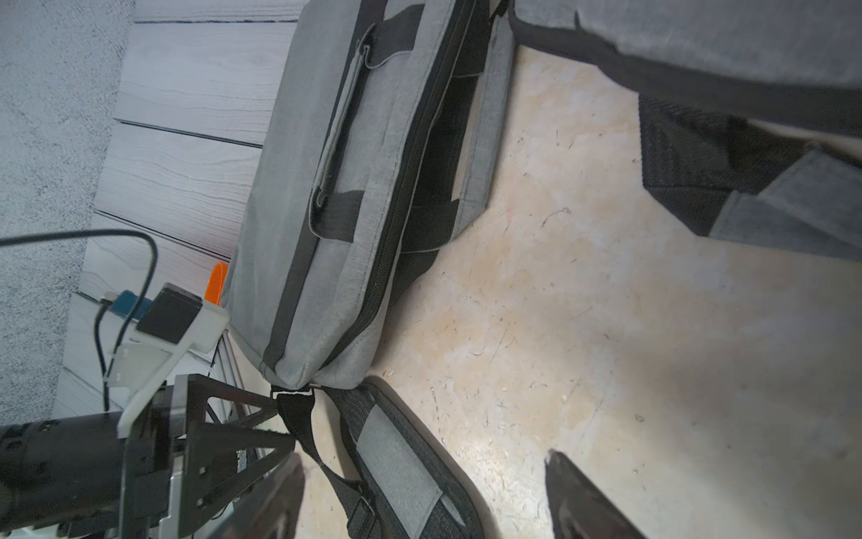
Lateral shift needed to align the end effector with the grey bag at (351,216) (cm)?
To line the gripper up with the grey bag at (351,216), it needs to move 5.6 centimetres left.

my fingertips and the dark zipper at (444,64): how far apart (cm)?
From the end effector fingertips to the dark zipper at (444,64) it is 20.2 centimetres.

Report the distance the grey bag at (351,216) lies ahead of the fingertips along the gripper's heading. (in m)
Depth-wise, along the approach, the grey bag at (351,216) lies in front of the fingers by 0.153 metres.

